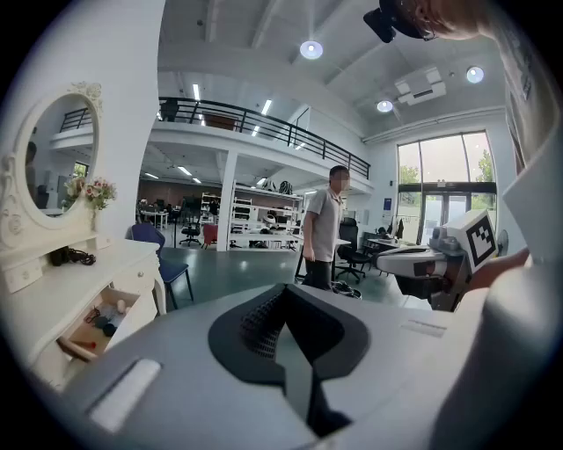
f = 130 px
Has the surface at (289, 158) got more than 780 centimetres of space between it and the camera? No
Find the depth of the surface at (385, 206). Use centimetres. 374.3 centimetres
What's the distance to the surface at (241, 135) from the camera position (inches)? 100.5 inches
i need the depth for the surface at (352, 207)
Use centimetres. 502.1 centimetres
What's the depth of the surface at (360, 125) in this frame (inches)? 152.8 inches
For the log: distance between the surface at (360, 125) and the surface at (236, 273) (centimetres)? 604.0 centimetres
